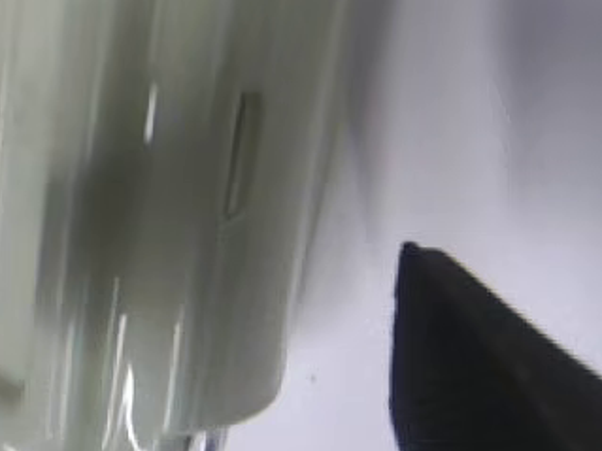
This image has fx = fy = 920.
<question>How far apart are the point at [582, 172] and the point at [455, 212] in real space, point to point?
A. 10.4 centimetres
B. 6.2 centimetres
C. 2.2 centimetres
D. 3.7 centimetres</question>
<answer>C</answer>
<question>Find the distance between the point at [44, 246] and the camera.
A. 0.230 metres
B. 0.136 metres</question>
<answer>B</answer>
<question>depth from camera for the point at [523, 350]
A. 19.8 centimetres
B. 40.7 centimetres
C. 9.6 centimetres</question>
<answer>C</answer>
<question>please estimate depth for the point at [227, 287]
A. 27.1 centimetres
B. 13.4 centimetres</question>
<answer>B</answer>
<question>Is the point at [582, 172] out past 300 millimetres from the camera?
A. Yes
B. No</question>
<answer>B</answer>
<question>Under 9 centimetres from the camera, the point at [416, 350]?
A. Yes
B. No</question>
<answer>B</answer>
